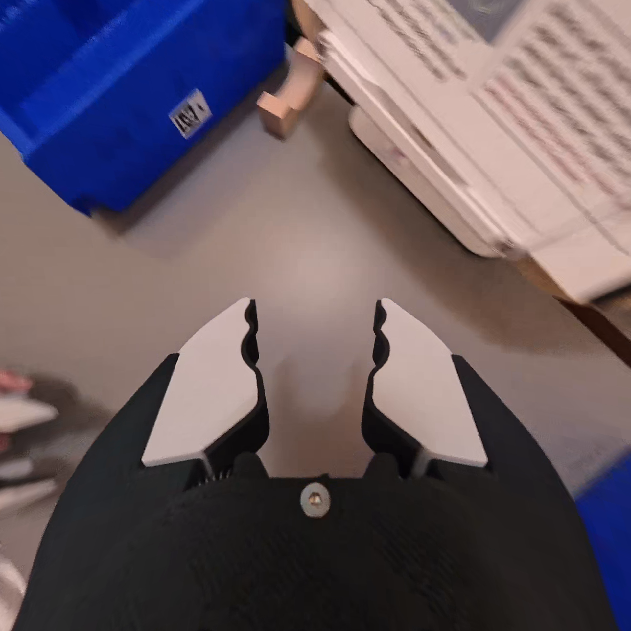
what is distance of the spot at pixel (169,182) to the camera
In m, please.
0.300
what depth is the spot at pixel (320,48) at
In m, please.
0.193
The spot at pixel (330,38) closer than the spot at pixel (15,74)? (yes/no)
Yes.
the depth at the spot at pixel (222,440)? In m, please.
0.064
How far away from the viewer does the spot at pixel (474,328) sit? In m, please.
0.273
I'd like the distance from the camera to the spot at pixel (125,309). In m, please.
0.286
